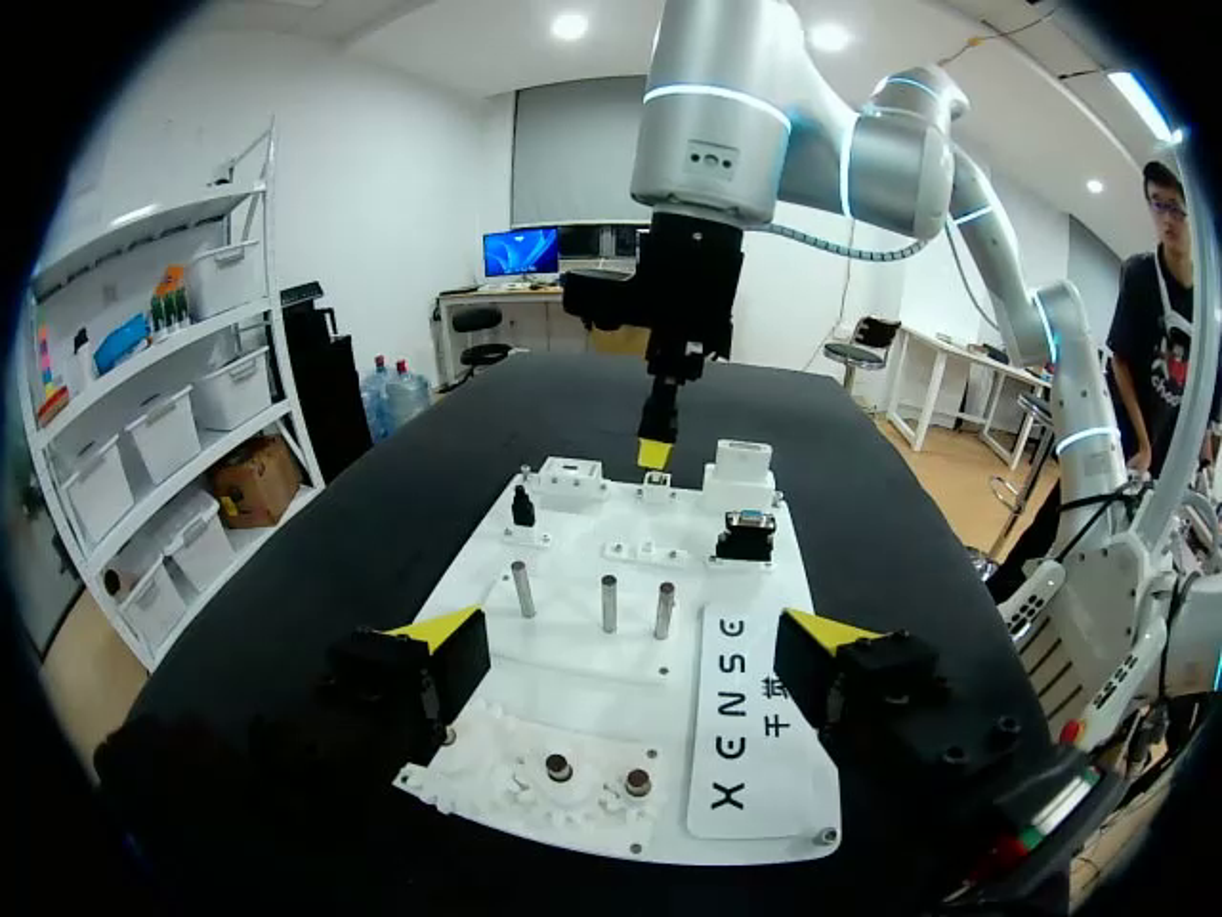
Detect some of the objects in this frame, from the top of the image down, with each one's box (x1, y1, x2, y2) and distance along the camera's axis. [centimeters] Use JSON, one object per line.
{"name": "computer monitor", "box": [483, 227, 559, 277], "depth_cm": 258.3}
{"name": "white desk", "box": [437, 287, 563, 384], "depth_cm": 222.0}
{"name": "black stool", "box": [439, 306, 512, 394], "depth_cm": 213.1}
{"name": "black stool", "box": [823, 317, 899, 395], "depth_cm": 176.2}
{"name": "white assembly board", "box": [395, 458, 842, 865], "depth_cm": 17.9}
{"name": "metal peg", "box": [512, 560, 537, 619], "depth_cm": 21.0}
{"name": "metal peg", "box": [653, 583, 674, 640], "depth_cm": 19.8}

